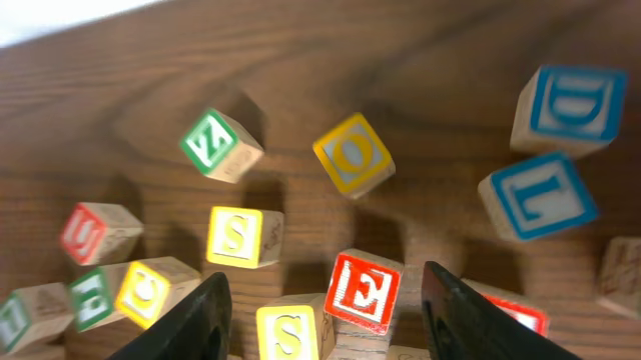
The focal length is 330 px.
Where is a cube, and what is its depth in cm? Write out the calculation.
Location: (366, 275)
Endpoints: (330, 282), (395, 299)
Apparent span = sqrt((395 - 330)^2 + (299 - 282)^2) = 67 px
Real span: about 3.0 cm
Distance from the camera = focal length * real span / apparent span = 330 * 3.0 / 67 = 14.8 cm
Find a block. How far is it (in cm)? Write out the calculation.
Location: (351, 150)
Endpoints: (329, 175), (380, 139)
Apparent span = sqrt((380 - 329)^2 + (175 - 139)^2) = 62 px
Real span: about 3.0 cm
Distance from the camera = focal length * real span / apparent span = 330 * 3.0 / 62 = 16.0 cm
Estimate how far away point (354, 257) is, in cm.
15.1
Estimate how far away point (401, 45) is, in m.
0.190
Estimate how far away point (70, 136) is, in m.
0.263
